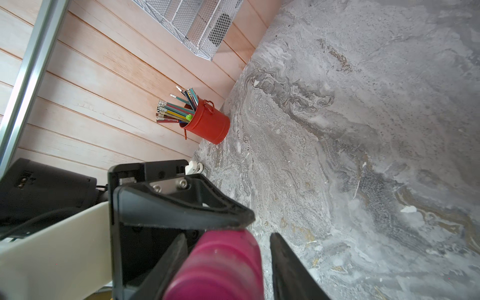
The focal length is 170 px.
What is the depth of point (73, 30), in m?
0.401
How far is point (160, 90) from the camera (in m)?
0.533
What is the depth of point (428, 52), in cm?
21.7
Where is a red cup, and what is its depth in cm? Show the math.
Pixel: (209, 124)
Endpoints: (195, 113), (225, 135)
Size in the image = √((225 - 195)² + (135 - 113)²) = 37 px
Real size ≈ 10.9 cm
Distance = focal length · real size / size in the image = 170 · 10.9 / 37 = 50.1 cm
